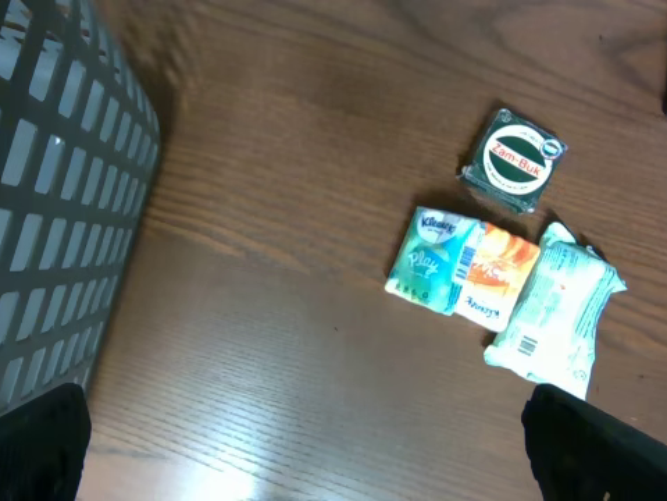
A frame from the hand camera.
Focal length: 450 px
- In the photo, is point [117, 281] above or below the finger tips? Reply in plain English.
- Point [117, 281] appears above the finger tips in the photo.
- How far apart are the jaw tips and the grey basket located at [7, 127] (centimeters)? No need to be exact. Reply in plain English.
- About 16 cm straight-line.
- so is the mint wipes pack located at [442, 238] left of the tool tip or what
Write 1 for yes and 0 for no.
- 0
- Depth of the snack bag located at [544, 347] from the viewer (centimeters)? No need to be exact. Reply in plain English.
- Looks like 35 cm.
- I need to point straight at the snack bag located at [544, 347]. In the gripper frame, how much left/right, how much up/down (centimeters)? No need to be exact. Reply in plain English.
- To center the snack bag located at [544, 347] on the tool axis, the gripper moves 19 cm to the right and 15 cm down.
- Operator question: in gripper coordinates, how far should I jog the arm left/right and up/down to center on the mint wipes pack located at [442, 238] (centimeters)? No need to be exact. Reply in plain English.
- Move 11 cm to the right and 7 cm down.
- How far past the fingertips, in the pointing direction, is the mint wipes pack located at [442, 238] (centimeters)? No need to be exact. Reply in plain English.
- About 24 cm, forward only.
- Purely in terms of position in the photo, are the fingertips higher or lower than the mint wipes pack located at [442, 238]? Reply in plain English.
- The fingertips are lower in the photo.
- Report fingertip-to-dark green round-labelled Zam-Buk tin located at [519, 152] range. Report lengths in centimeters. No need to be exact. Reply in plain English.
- The gap is 34 cm.
